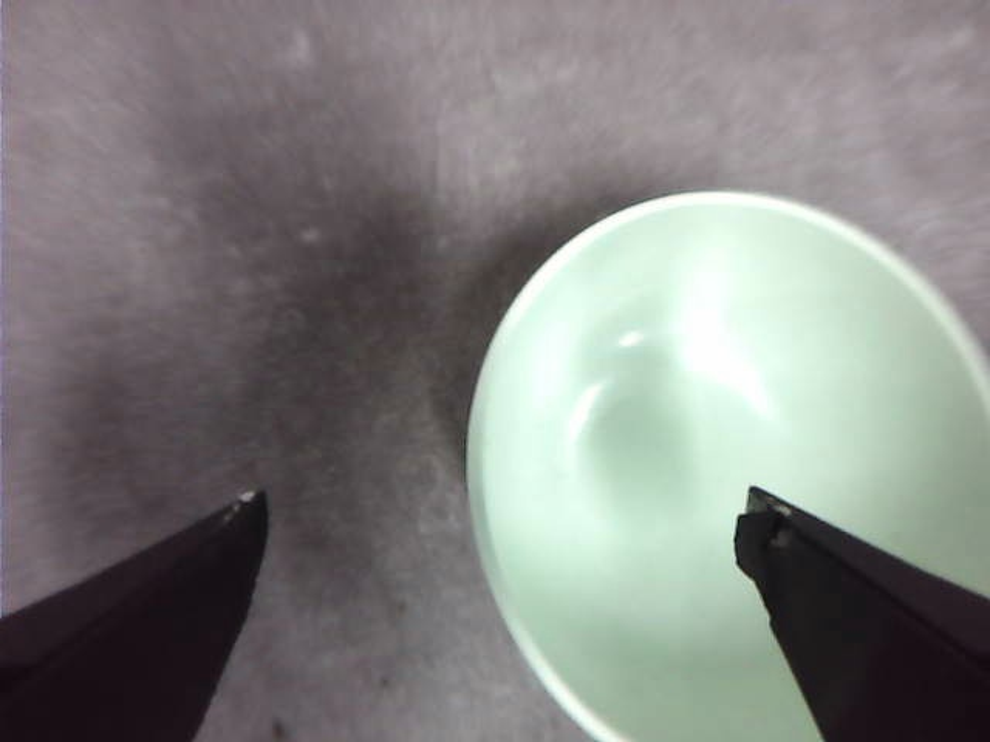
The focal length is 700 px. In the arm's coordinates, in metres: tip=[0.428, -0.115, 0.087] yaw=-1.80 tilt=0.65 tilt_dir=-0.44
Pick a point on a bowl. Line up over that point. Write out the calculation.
Bowl: at (727, 464)
Going straight down, the gripper lands at: (492, 521)
Error right in the picture ≈ 0.080 m
Error up in the picture ≈ 0.021 m
Picture right, in the arm's axes = (cos(yaw), sin(yaw)) = (cos(-1.80), sin(-1.80)) = (-0.227, -0.974)
Picture up, in the arm's axes = (-sin(yaw), cos(yaw)) = (0.974, -0.227)
Move = error right · picture right + error up · picture up = 0.080 · (-0.227, -0.974) + 0.021 · (0.974, -0.227) = (0.002, -0.083) m
Goal = tip + move = (0.428, -0.115) + (0.002, -0.083) = (0.430, -0.198) m
Length of the move = √(0.002² + (-0.083)²) = 0.083 m
Lined up already (within 0.02 m)? 0.083 ≥ 0.02, so no
